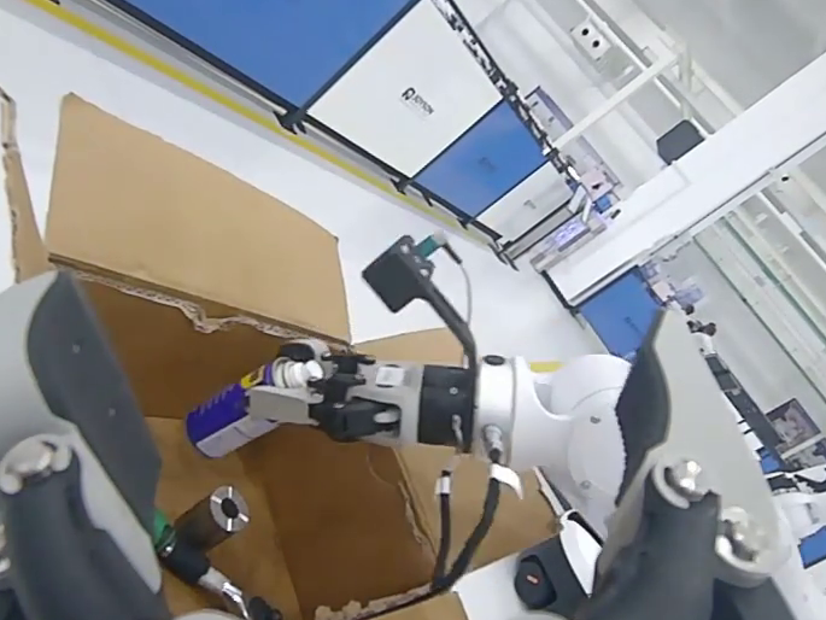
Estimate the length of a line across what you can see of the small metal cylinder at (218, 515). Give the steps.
True size ≈ 5.7 cm
Edge pixels: (180, 540), (242, 500)
Apparent size = sqrt((242 - 180)^2 + (540 - 500)^2) = 74 px
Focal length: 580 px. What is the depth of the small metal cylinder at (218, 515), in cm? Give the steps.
Distance from the camera = focal length * true size / apparent size = 580 * 5.7 / 74 = 44.7 cm
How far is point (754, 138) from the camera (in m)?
5.261
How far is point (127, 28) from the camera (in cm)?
233.8
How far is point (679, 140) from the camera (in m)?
5.810
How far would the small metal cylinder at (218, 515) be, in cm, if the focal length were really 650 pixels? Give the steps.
Distance from the camera = focal length * true size / apparent size = 650 * 5.7 / 74 = 50.1 cm
